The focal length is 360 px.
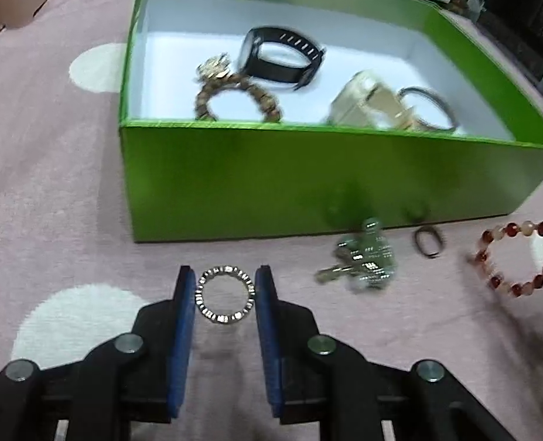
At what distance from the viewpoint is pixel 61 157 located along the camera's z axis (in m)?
0.173

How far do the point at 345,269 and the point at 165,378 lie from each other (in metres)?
0.121

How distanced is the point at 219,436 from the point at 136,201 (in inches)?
3.92

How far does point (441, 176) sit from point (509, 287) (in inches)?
4.16

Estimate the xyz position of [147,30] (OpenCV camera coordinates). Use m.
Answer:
(-0.101, -0.158, 0.258)

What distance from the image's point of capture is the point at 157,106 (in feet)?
0.690

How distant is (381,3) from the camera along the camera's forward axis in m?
0.280

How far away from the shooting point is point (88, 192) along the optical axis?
0.548 ft

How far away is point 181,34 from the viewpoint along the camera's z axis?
0.268 m

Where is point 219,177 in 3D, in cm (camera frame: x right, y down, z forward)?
(-1.9, -1.6, 13.1)

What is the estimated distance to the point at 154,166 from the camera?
0.118 metres

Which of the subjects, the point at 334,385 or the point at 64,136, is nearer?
the point at 334,385

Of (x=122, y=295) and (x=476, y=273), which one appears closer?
(x=122, y=295)

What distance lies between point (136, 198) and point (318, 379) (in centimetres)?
9.5

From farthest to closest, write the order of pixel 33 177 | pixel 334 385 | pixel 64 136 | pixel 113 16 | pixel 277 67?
pixel 113 16 > pixel 277 67 > pixel 64 136 > pixel 33 177 > pixel 334 385

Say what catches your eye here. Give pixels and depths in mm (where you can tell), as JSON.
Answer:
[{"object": "black watch", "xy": [281, 56]}, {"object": "silver ring bangle", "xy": [224, 295]}, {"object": "green bead charm", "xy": [364, 261], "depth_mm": 175}, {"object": "green box", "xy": [340, 181], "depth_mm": 150}, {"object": "wooden bead bracelet", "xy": [238, 95]}, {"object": "small dark ring", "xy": [428, 240]}]

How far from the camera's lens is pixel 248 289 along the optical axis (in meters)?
0.135

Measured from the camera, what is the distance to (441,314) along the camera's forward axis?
17.9 cm
